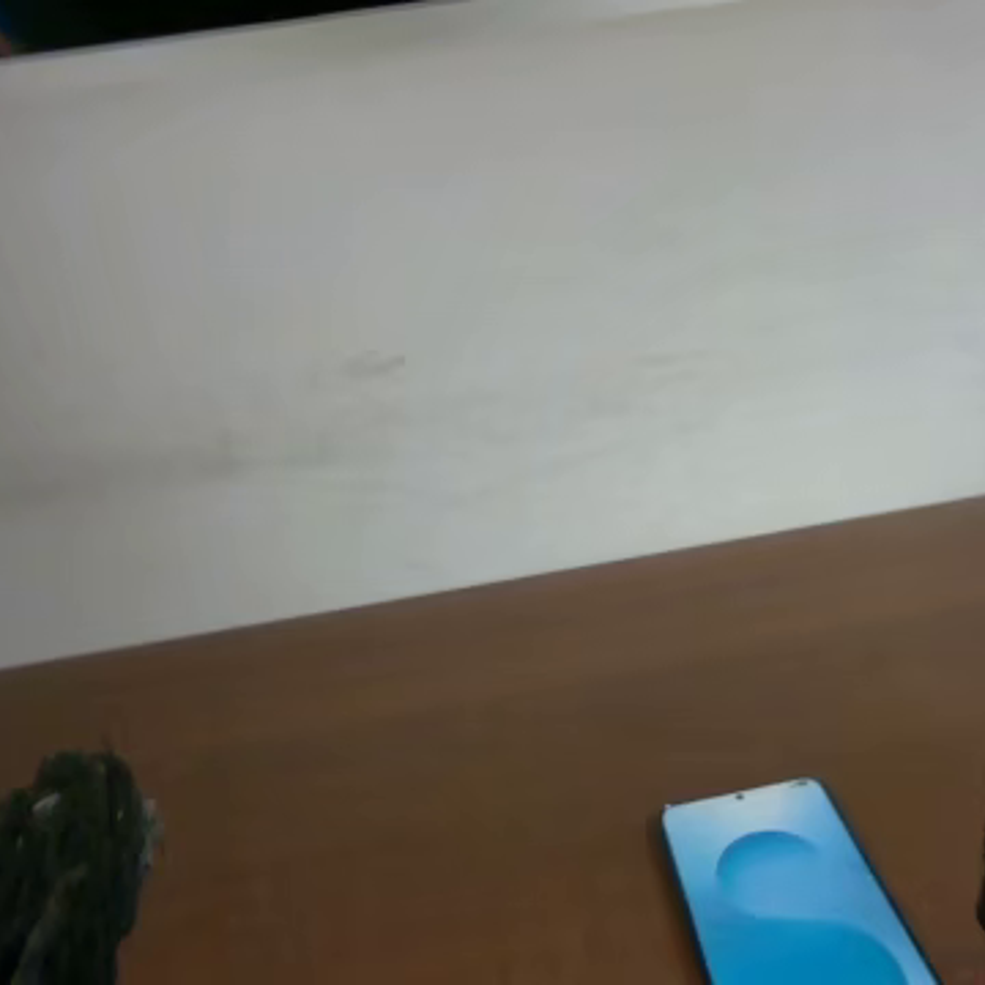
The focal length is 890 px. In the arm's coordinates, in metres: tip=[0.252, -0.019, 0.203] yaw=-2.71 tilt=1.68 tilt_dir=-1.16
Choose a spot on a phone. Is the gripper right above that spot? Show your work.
Phone: at (794, 917)
Spot straight below the gripper: below the picture
Gap right in the picture ≈ 0.052 m
Gap up in the picture ≈ 0.180 m
Picture right, in the arm's axes = (cos(yaw), sin(yaw)) = (cos(-2.71), sin(-2.71)) = (-0.908, -0.418)
Picture up, in the arm's axes = (-sin(yaw), cos(yaw)) = (0.418, -0.908)
Move = gap right * picture right + gap up * picture up = 0.052 * (-0.908, -0.418) + 0.180 * (0.418, -0.908) = (0.028, -0.185) m
Goal = tip + move = (0.252, -0.019) + (0.028, -0.185) = (0.280, -0.204) m
Distance to move = sqrt(0.028^2 + (-0.185)^2) = 0.187 m
Lined up (within 0.02 m)? 0.187 >= 0.02, so no
